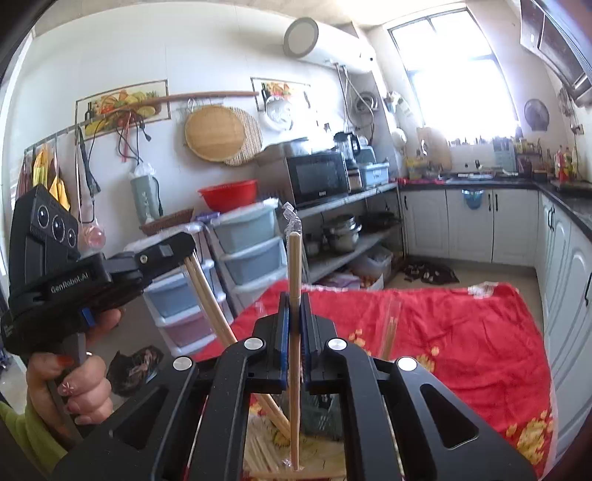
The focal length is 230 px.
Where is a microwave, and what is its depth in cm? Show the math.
Location: (303, 181)
Edges: (300, 155), (305, 206)
Size in the image = √((305 − 300)² + (206 − 155)²) = 51 px
Actual size ≈ 27.2 cm
Distance from the camera = focal length × actual size ÷ size in the image = 230 × 27.2 ÷ 51 = 122.7 cm
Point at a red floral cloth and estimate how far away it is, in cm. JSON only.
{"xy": [477, 338], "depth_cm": 31.8}
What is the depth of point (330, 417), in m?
0.222
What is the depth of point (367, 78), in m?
1.774
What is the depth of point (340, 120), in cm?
185.7
